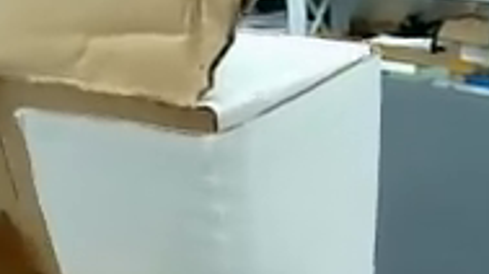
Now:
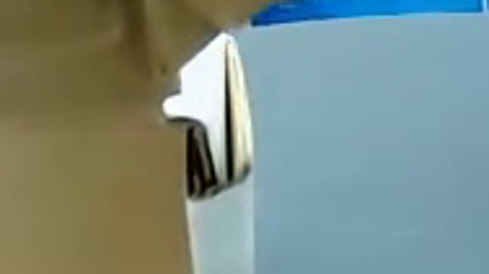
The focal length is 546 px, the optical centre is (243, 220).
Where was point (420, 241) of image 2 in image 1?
[466, 267]
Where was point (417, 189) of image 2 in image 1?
[462, 227]
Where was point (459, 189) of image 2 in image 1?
out of view
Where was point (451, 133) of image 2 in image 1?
out of view
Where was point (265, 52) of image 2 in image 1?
hidden
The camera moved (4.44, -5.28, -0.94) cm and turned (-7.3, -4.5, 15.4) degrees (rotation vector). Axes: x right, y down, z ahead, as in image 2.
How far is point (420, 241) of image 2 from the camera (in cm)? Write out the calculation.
Same point in image 1: (466, 267)
Lens distortion: too large to triangulate
Depth by eye ≈ 26.2 cm
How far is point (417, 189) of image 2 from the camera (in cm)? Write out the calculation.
Same point in image 1: (462, 227)
Lens distortion: too large to triangulate
Depth by eye ≈ 29.3 cm
